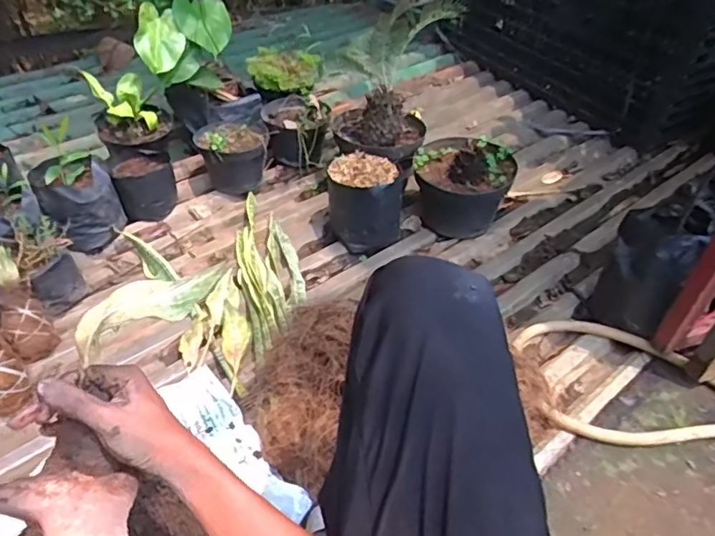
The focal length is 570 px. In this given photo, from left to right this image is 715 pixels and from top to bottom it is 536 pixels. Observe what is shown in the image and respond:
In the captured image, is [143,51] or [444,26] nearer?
[143,51]

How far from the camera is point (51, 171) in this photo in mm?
1083

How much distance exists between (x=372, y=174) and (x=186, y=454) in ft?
2.629

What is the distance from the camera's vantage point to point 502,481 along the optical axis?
42.9 centimetres

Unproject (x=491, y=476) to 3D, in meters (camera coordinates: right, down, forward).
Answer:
(0.099, 0.155, 0.426)

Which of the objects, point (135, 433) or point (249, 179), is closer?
point (135, 433)

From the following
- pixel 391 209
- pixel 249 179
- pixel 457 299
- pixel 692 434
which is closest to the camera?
pixel 457 299

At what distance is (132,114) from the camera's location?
1.214 metres

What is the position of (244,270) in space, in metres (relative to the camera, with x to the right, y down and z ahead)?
(-0.221, 0.005, 1.105)

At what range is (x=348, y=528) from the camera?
444 millimetres

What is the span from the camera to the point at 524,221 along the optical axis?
1.316 meters

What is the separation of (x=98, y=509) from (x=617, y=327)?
35.07 inches

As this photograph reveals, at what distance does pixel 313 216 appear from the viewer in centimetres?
126.5

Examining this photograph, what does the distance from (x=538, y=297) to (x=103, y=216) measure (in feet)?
2.882

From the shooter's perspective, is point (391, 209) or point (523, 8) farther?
point (523, 8)

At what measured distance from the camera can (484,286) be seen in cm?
44.0

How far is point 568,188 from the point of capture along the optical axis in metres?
1.417

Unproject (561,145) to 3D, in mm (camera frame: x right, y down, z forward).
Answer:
(555, -334, 1575)

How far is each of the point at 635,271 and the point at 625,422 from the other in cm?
25.0

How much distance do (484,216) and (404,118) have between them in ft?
0.941

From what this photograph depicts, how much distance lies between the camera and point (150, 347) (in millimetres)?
987

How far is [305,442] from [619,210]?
1007 mm

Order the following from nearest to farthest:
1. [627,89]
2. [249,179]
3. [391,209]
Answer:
[391,209]
[249,179]
[627,89]
